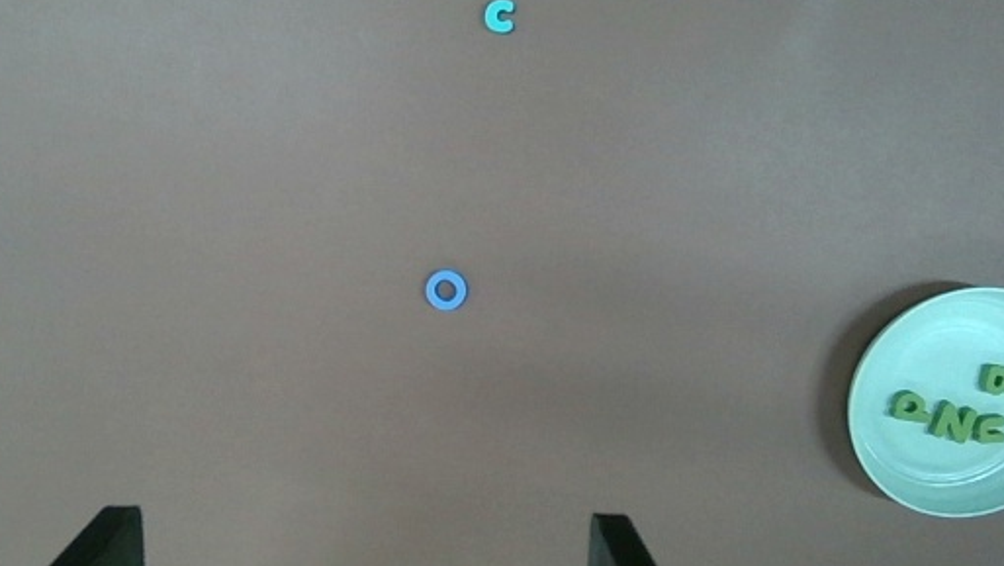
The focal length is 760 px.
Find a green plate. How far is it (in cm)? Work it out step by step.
Position in the image: (942, 400)
Opposite edges: (941, 294), (941, 516)
Size in the image = 516 - 294 = 222 px
Actual size ≈ 18.8 cm
Depth = focal length × actual size / size in the image = 760 × 18.8 / 222 = 64.4 cm
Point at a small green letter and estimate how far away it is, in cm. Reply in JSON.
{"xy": [999, 380], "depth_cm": 63.1}
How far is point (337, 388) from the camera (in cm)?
64.2
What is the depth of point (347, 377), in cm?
64.1
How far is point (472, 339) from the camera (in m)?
0.636
